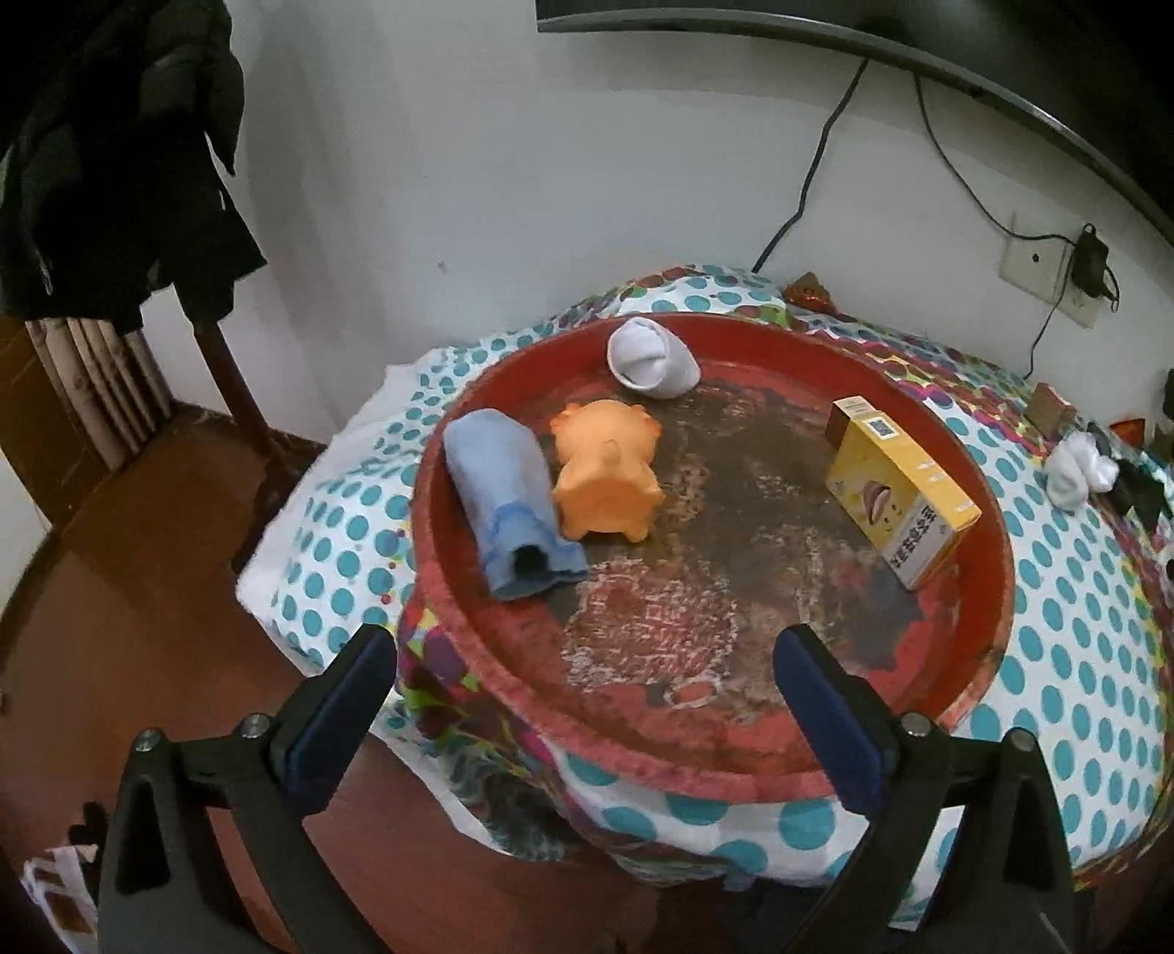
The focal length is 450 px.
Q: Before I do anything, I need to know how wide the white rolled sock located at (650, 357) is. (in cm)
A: 6.4 cm
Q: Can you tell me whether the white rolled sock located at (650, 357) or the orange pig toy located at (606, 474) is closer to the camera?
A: The orange pig toy
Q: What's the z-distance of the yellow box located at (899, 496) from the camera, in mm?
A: 188 mm
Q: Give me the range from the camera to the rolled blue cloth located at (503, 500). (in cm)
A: 18.2 cm
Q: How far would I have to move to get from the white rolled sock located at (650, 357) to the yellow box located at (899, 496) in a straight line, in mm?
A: 177 mm
